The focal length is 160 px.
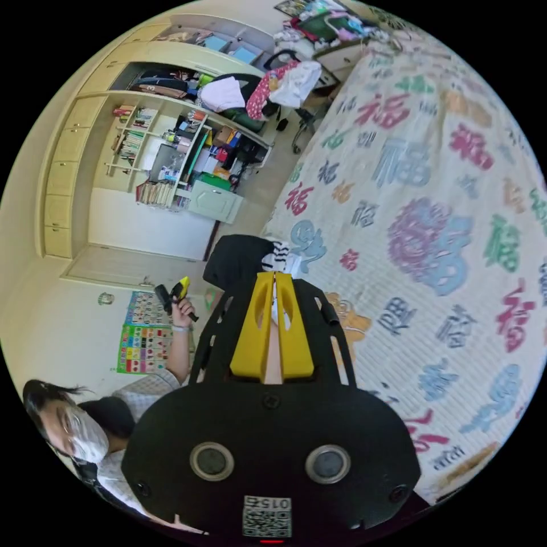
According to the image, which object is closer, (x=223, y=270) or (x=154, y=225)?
(x=223, y=270)

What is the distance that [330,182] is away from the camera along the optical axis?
373mm

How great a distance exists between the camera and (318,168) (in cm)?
40.5

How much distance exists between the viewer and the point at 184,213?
1.86m

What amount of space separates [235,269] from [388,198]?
398 mm

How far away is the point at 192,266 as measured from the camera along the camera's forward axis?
221.4 cm

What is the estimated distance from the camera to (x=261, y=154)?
143.7 centimetres

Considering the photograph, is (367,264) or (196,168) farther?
(196,168)

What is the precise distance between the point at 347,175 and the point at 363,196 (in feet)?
0.27

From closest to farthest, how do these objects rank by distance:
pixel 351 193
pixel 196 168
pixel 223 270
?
pixel 351 193 < pixel 223 270 < pixel 196 168

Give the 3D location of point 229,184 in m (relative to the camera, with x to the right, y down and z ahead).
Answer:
(-0.555, -1.147, 1.762)

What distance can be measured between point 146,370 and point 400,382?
4.415ft

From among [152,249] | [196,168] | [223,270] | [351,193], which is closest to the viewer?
[351,193]

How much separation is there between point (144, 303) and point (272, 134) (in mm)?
2253

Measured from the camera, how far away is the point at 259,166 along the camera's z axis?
1.55m

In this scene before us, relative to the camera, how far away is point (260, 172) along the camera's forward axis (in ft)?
5.19

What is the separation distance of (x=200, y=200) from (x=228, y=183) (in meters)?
0.46

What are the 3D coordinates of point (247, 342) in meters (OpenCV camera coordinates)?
(-0.013, 0.030, 0.069)

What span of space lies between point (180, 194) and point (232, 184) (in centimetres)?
76.1

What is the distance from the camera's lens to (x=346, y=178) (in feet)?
1.10

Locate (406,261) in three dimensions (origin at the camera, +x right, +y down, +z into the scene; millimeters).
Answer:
(237, -27, 229)

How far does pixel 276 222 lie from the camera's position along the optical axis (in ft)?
1.73

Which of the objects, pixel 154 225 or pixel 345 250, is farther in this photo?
pixel 154 225
